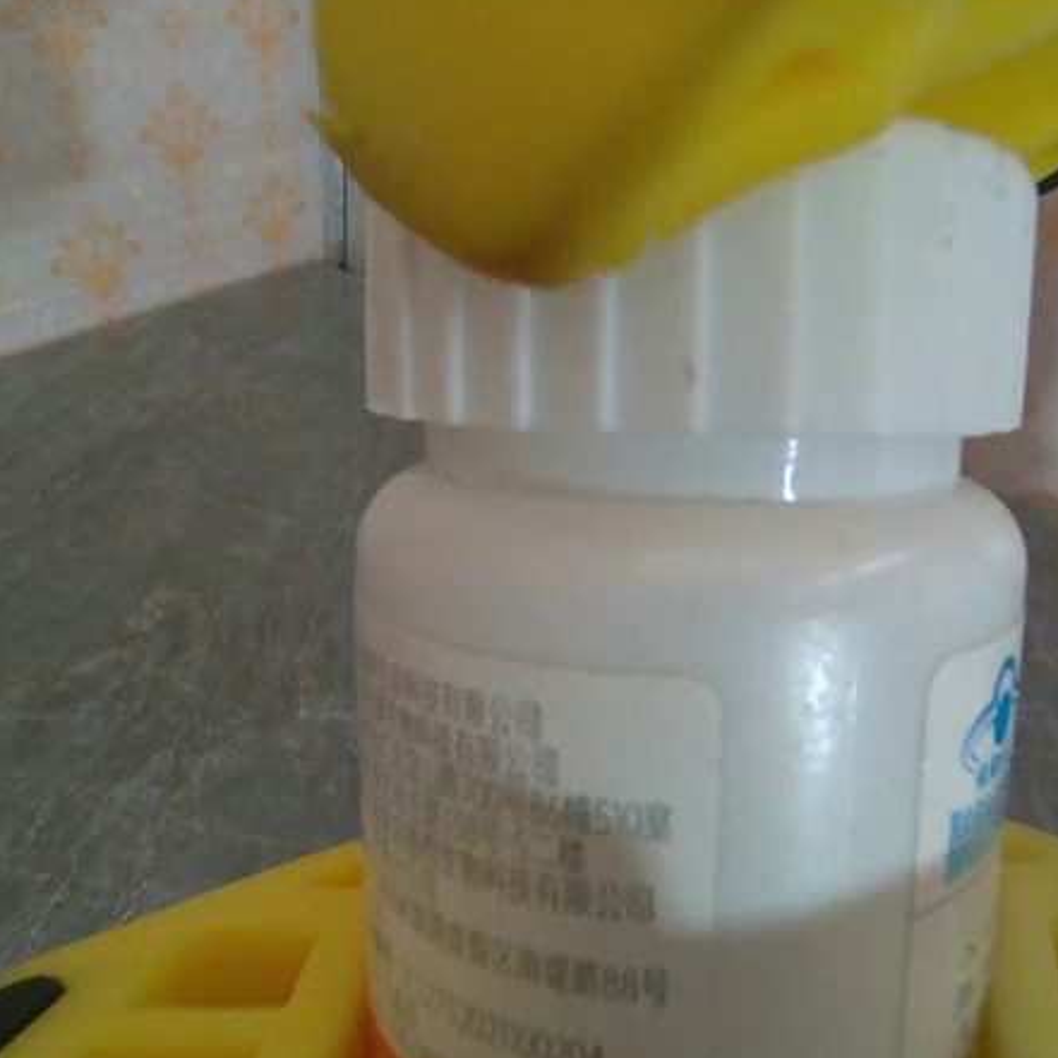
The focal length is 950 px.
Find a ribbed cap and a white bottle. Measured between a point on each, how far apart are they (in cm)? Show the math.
Ribbed cap: pixel (852, 298), depth ~ 5.0 cm
White bottle: pixel (692, 591), depth ~ 5.0 cm
Gap across the image ~ 1.8 cm
Depth gap = 5.0 - 5.0 = 0.0 cm
Straight-line distance = sqrt(gap across the image**2 + depth gap**2) = sqrt(1.8**2 + 0.0**2) = 1.8 cm
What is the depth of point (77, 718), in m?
0.309
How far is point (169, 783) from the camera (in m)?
0.295
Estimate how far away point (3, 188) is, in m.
0.477
